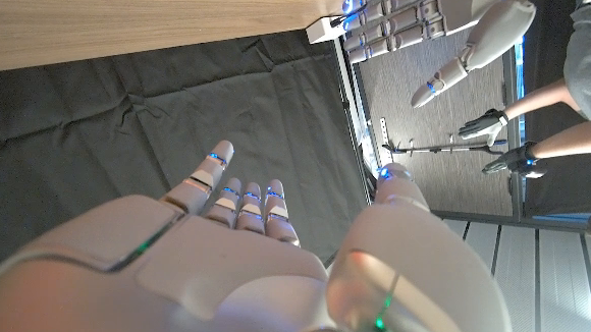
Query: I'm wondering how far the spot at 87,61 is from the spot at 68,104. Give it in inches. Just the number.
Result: 3.3
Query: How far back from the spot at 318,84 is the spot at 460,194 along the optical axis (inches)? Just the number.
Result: 33.6
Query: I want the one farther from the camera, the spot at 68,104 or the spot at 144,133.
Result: spot at 144,133
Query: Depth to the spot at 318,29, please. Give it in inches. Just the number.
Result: 28.0
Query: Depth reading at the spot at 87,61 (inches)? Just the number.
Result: 17.4
